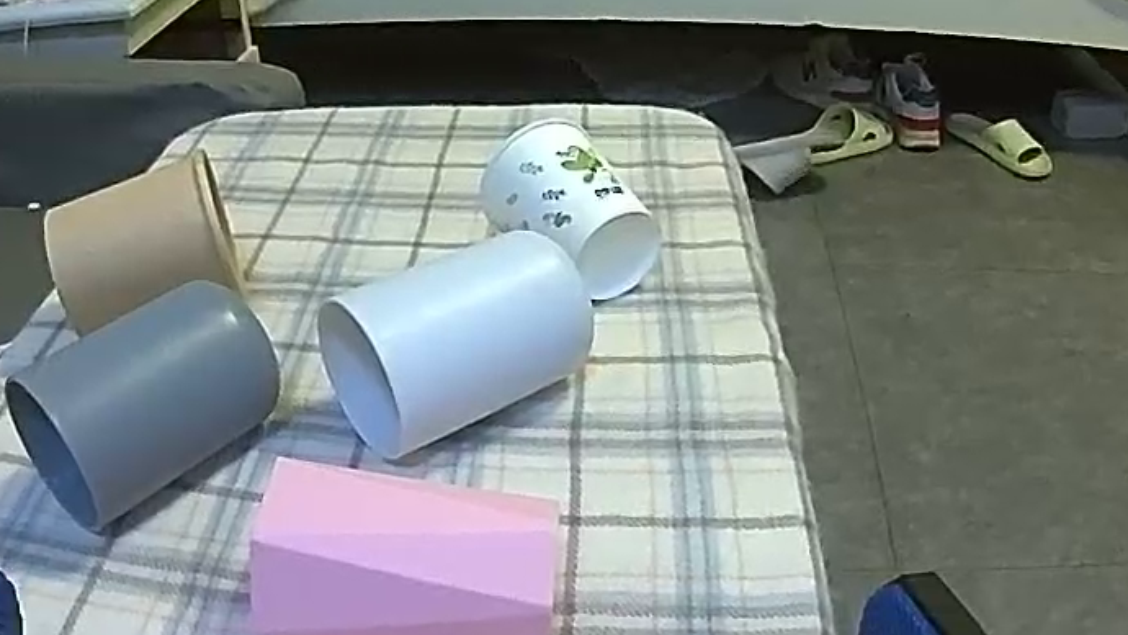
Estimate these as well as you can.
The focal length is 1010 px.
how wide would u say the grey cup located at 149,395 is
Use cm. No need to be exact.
7cm
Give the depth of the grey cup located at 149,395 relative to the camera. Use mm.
381mm
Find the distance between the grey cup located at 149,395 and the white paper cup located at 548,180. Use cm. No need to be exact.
23cm
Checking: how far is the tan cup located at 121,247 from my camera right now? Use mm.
468mm
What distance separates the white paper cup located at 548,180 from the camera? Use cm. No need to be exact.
50cm
